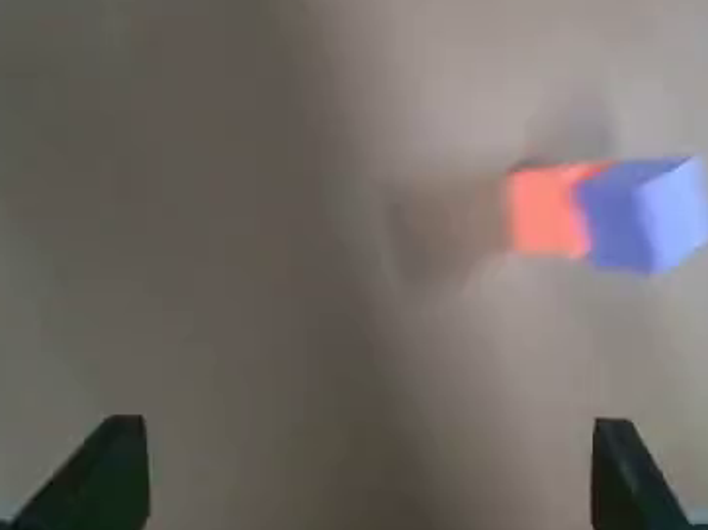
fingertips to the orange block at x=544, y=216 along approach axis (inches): 15
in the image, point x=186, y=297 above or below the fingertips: above
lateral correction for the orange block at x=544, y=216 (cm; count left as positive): -9
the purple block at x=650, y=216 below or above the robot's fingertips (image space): above
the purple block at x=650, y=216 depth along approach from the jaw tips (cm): 32
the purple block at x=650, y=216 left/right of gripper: right
